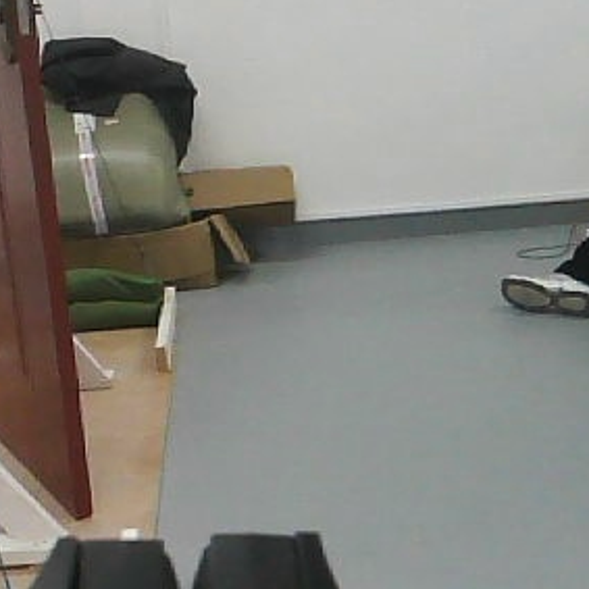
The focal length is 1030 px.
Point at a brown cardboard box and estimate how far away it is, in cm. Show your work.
Pixel: (254, 194)
Opposite edges: (236, 170), (239, 228)
Size in pixels = sqrt((239 - 236)^2 + (228 - 170)^2) = 58 px
Real size: about 22.2 cm
Distance = focal length * real size / size in pixels = 1030 * 22.2 / 58 = 394.2 cm
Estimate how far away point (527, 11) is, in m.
3.92
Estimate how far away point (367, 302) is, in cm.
341.8
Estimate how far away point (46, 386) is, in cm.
217.4
